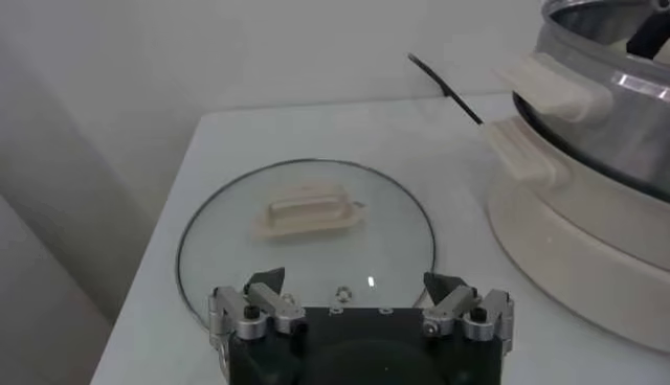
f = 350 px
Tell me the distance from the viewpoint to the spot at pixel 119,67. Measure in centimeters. I'd say 54.1cm.
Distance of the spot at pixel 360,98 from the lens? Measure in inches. Depth: 24.4in.
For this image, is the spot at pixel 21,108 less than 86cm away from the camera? Yes.
